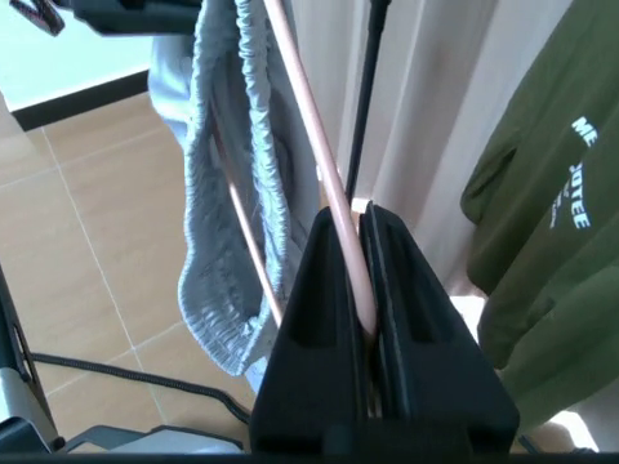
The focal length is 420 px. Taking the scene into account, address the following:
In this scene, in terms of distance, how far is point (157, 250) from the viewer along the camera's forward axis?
1335mm

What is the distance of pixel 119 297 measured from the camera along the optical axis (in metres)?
1.23

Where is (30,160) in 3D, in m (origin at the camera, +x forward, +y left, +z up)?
(1.583, 1.036, 0.266)

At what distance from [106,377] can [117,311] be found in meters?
0.19

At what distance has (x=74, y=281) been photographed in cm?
126.5

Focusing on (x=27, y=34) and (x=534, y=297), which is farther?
(x=27, y=34)

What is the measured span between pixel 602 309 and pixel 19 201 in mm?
1679

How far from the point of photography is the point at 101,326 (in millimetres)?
1175

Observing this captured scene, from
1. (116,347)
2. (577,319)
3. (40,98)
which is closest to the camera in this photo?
(577,319)

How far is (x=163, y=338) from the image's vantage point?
1155 mm

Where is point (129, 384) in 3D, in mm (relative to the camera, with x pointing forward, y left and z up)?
(1077, 457, -390)

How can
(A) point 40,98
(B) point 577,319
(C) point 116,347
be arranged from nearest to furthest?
1. (B) point 577,319
2. (C) point 116,347
3. (A) point 40,98

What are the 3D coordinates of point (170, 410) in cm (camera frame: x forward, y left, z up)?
(104.0, 34.1, -44.1)

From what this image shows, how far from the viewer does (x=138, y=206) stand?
56.96 inches

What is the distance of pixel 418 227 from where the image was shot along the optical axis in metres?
1.12

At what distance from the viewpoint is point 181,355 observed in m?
1.12

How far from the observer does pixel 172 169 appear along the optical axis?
155.6 centimetres

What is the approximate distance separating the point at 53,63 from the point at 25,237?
72.1 cm

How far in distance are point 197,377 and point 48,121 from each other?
129.3cm

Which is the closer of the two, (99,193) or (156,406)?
(156,406)

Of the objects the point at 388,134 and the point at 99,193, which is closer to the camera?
the point at 388,134

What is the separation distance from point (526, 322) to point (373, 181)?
838 millimetres

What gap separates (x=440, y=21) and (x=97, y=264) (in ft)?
3.79
